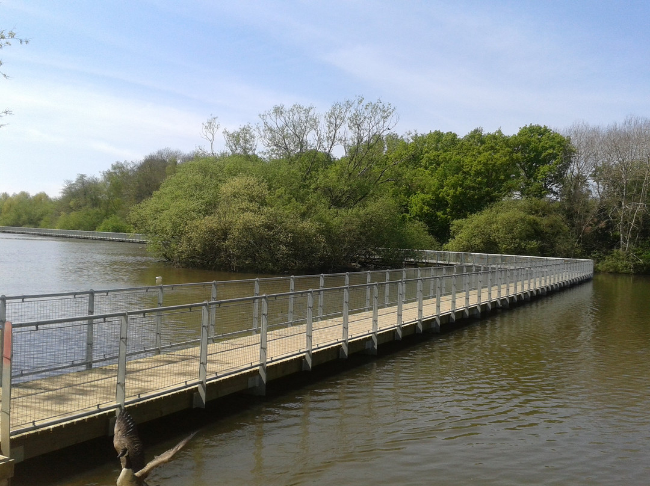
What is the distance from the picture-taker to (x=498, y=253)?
54469mm

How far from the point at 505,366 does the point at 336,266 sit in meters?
30.0

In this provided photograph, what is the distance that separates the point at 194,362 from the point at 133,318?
1491 millimetres

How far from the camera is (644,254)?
56250 millimetres

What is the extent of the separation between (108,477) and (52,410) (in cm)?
98

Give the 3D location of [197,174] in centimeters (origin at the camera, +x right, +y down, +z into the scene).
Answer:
(-915, -496, 4647)

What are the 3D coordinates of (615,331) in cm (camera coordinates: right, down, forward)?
(931, 282, 2067)

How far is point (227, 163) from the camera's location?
46781 mm

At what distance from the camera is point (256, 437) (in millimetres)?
8914

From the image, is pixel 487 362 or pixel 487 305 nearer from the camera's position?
pixel 487 362

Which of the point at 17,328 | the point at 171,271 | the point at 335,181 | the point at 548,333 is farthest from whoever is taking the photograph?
the point at 335,181

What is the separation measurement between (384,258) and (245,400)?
3699 cm

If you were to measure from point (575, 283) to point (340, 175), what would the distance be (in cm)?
1827

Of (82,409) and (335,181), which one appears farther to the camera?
(335,181)

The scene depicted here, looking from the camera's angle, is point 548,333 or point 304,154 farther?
point 304,154

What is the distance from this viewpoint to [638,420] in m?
10.6

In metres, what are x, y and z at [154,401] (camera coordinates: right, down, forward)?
(-2.20, 2.05, 8.37)

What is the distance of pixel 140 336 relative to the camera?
360 inches

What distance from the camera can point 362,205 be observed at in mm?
47500

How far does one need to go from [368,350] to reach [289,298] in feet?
8.52

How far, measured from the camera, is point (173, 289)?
12977 mm

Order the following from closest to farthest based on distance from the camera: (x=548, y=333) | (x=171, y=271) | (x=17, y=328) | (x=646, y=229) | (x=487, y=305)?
1. (x=17, y=328)
2. (x=548, y=333)
3. (x=487, y=305)
4. (x=171, y=271)
5. (x=646, y=229)

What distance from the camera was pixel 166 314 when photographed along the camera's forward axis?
9148mm
